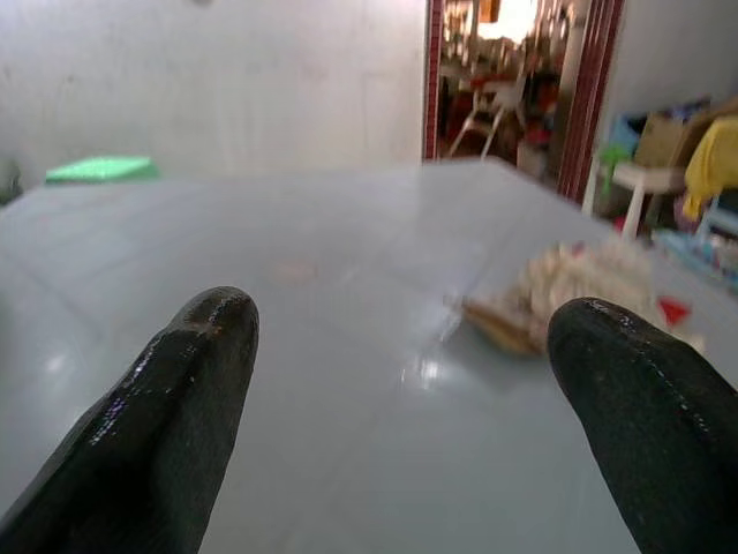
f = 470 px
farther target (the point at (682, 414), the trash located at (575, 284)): The trash located at (575, 284)
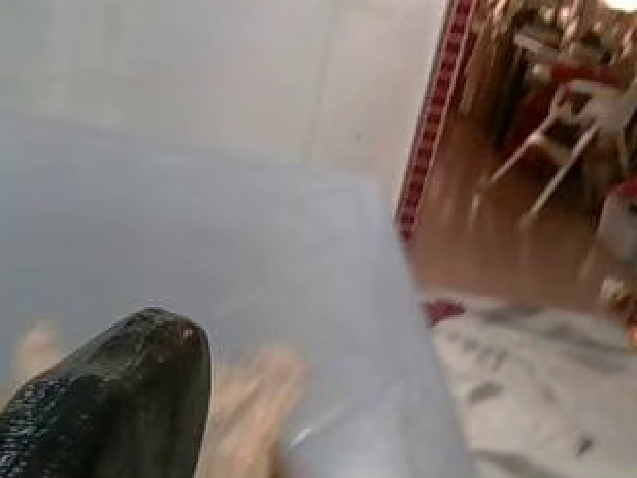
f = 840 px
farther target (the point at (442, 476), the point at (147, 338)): The point at (442, 476)
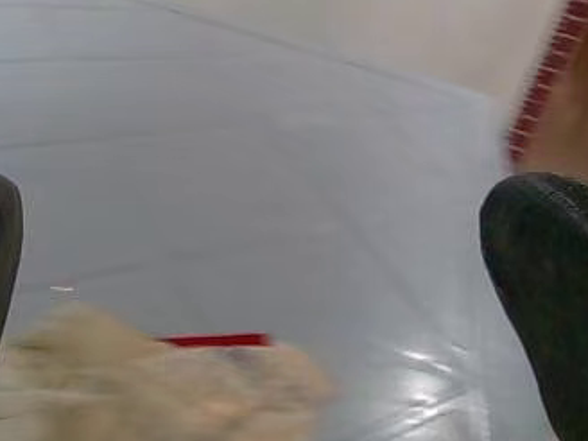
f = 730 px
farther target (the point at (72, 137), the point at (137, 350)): The point at (72, 137)
